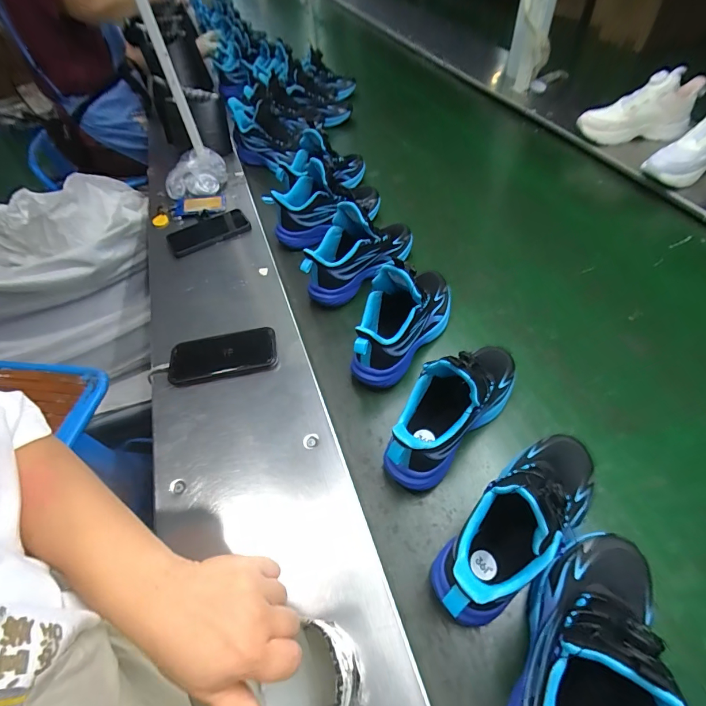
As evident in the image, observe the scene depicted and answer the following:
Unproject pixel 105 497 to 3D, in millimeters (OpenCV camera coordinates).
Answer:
(-184, 107, 281)

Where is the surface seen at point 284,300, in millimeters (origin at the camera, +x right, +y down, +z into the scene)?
(-120, -93, 666)

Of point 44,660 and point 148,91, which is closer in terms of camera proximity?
point 44,660

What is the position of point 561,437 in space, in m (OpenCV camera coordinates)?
(0.247, 0.100, 0.447)

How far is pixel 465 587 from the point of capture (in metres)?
0.316

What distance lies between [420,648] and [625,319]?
21.77 inches

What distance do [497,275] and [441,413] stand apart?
1.111 feet

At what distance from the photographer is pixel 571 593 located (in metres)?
0.351

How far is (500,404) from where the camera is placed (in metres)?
0.500

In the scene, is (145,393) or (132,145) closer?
(145,393)

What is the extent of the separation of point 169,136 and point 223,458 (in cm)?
108.1

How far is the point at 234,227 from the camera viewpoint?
820 millimetres

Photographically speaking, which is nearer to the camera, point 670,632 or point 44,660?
point 44,660

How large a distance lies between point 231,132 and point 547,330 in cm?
100.9

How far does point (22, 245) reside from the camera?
1019 mm

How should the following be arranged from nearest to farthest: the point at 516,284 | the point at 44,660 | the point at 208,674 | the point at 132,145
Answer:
the point at 44,660 < the point at 208,674 < the point at 516,284 < the point at 132,145

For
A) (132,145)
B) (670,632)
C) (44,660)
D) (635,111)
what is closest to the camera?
(44,660)

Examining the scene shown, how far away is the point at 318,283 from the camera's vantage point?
64.2 cm

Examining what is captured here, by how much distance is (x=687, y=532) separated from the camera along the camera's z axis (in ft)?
1.367

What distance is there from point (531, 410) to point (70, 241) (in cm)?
120.0

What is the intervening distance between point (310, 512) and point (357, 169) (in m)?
0.778

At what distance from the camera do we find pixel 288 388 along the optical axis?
21.81 inches

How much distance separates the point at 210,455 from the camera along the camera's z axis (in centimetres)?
49.4
